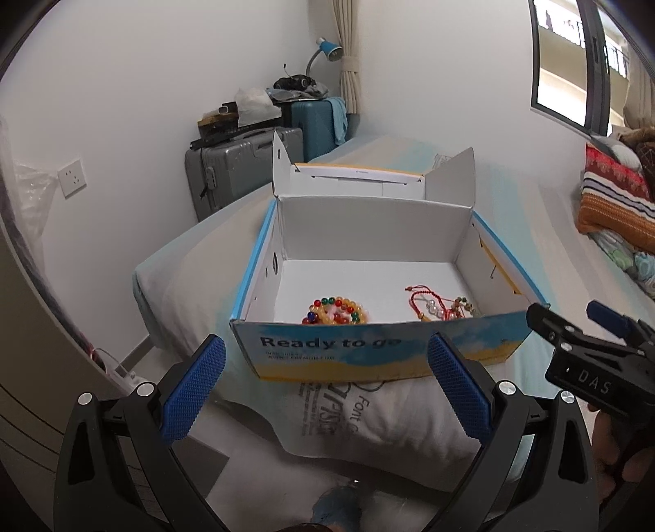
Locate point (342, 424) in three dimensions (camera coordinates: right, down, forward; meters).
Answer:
(0.023, 0.207, 0.287)

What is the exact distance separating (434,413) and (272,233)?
1.013 ft

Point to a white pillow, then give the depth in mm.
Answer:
(368,413), 267 mm

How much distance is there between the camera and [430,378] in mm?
270

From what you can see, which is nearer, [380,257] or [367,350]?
[367,350]

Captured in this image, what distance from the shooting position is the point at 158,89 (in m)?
0.548

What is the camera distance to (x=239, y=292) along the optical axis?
216 mm

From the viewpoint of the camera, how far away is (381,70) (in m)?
1.039

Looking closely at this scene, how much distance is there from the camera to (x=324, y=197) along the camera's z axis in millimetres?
366

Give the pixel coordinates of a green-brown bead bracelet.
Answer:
(459, 300)

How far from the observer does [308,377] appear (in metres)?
0.259

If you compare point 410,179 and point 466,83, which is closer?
point 410,179

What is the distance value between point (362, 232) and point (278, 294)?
0.166 m

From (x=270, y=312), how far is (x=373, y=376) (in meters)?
0.154

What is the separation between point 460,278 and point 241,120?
0.864m

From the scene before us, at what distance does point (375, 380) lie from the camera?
0.270 m

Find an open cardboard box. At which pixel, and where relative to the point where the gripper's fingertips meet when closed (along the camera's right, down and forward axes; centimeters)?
(368, 356), offset (4.1, 4.9, 9.8)

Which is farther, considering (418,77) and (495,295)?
(418,77)

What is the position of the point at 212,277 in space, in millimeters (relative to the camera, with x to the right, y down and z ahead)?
(-195, 14, 406)

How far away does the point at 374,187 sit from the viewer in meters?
0.587
